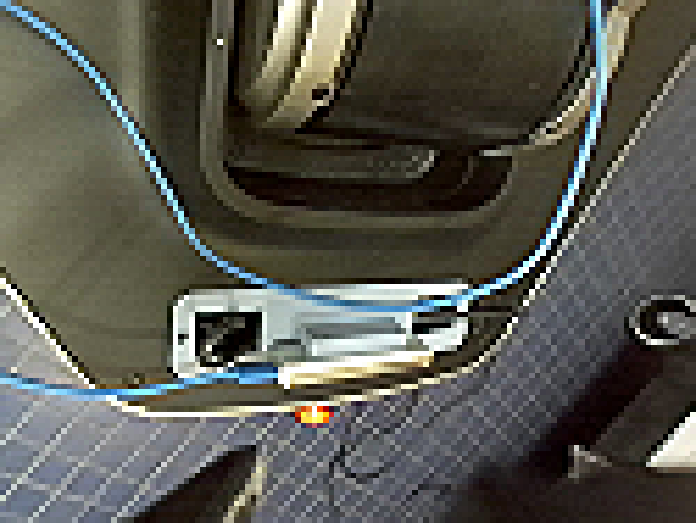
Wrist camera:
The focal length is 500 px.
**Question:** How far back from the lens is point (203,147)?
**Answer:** 23.4 centimetres

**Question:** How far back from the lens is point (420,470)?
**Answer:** 99.0 centimetres

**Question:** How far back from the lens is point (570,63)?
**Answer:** 24.3 centimetres

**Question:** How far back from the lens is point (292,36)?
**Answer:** 19.0 centimetres

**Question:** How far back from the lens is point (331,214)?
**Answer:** 28.0 centimetres

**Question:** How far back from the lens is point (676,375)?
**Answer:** 99.0 centimetres

